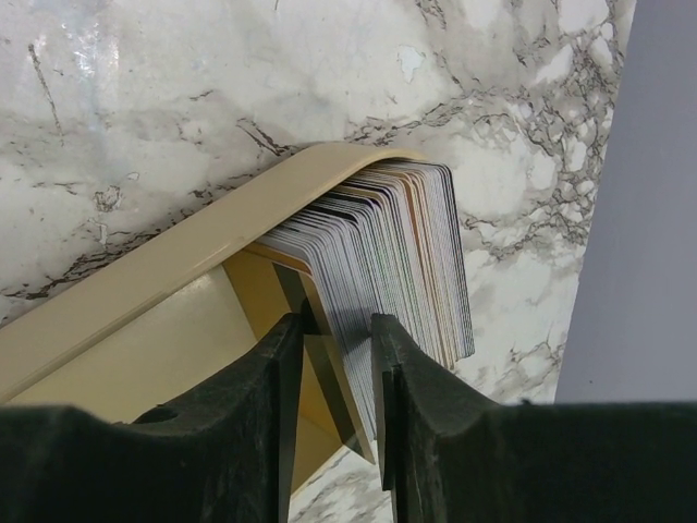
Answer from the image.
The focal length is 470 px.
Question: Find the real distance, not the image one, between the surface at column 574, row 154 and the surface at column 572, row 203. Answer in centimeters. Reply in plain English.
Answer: I'd say 3.7 centimeters.

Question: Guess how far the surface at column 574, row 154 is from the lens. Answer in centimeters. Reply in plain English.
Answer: 32.1 centimeters, roughly.

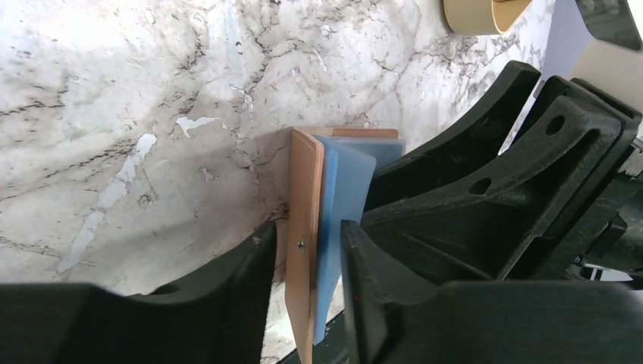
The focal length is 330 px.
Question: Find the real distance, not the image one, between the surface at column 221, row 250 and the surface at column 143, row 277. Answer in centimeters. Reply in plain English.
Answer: I'd say 3.9 centimeters.

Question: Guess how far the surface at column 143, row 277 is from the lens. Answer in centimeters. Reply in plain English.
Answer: 15.0 centimeters, roughly.

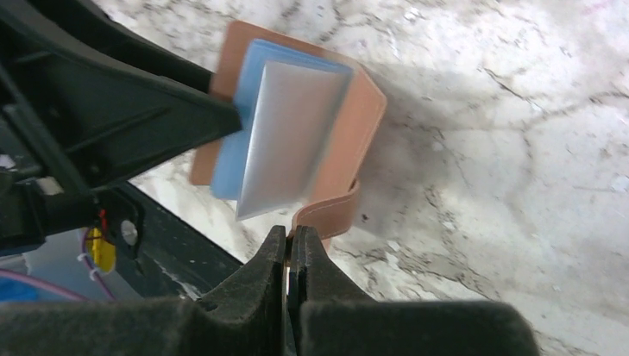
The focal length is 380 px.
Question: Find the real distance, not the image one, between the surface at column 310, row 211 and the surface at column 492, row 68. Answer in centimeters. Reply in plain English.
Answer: I'd say 11.7 centimeters.

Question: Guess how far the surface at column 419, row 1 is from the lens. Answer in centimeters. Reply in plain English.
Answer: 20.2 centimeters, roughly.

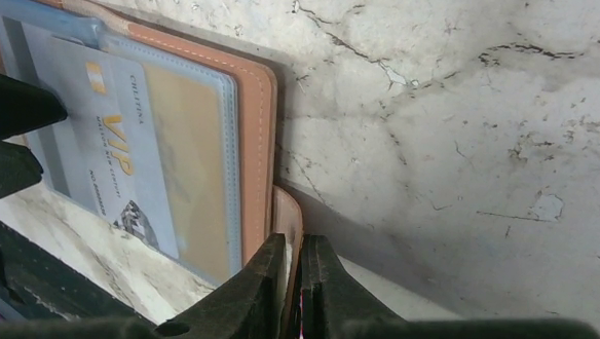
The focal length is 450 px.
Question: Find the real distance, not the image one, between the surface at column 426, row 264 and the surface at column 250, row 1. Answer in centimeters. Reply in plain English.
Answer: I'd say 9.2 centimeters.

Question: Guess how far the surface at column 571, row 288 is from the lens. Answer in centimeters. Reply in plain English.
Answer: 11.0 centimeters, roughly.

